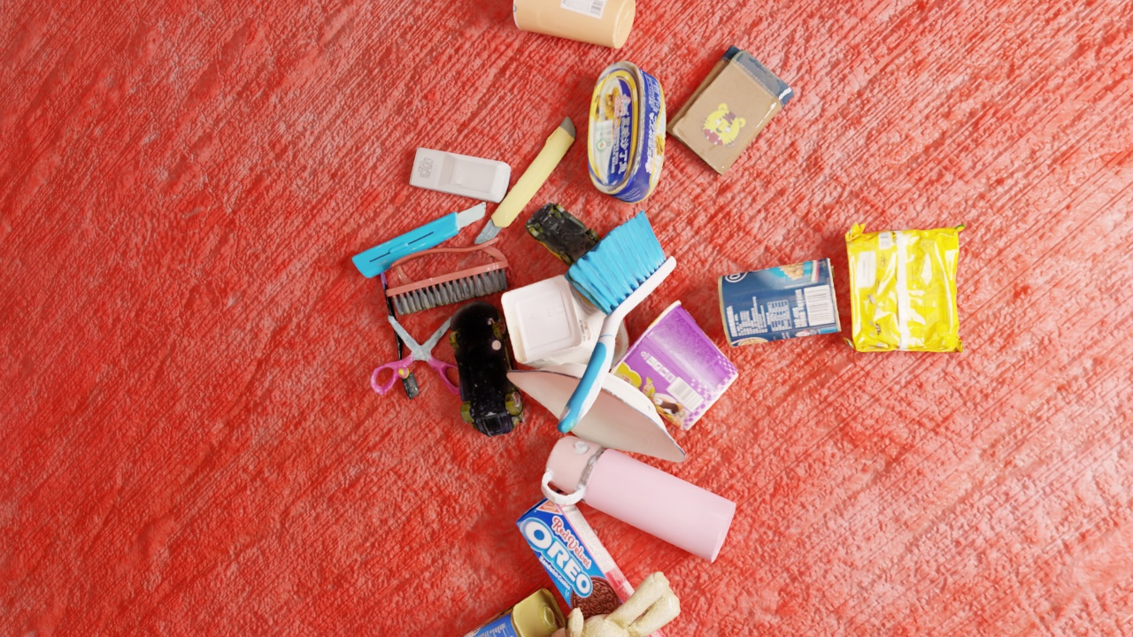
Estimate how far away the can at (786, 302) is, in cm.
81.6
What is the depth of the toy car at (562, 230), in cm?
91.4
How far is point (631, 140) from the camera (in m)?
0.863
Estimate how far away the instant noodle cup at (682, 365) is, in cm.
83.8
